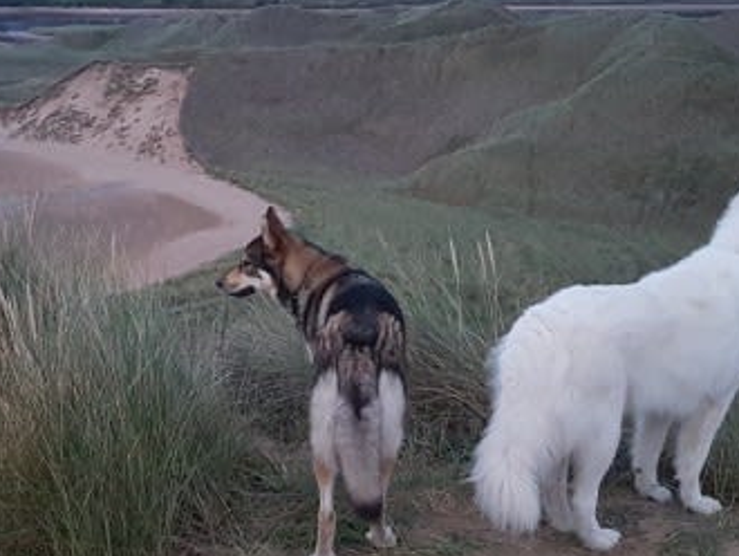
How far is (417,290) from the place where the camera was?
7.71m

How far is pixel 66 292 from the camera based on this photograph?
216 inches

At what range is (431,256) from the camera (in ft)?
35.1

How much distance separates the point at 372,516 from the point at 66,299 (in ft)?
5.61

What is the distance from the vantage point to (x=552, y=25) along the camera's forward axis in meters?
31.5

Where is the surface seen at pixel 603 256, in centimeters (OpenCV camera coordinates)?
(305, -30, 1586)

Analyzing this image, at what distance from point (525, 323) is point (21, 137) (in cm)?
3164

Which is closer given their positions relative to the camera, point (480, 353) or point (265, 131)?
point (480, 353)

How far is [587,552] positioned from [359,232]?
13.2 meters

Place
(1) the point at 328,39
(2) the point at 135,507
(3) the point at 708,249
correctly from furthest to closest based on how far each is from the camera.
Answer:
(1) the point at 328,39
(3) the point at 708,249
(2) the point at 135,507

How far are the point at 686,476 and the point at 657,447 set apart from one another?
18 cm

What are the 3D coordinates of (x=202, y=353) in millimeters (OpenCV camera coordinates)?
(-838, 372, 5944)

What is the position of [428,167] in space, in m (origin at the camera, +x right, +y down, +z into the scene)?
(1.20, -2.29, 24.43)

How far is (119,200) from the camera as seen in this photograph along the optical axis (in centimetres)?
2475

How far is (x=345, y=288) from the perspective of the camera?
4968 mm

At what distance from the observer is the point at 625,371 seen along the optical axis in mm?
4830

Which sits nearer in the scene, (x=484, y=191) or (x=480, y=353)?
(x=480, y=353)

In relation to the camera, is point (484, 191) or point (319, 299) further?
point (484, 191)

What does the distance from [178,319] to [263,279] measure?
131 cm

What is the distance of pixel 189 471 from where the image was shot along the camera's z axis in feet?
16.0

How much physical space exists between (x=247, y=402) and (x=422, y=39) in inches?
1196

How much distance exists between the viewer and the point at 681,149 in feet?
70.7

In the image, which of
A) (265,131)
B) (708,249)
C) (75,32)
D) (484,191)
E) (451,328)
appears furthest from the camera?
(75,32)
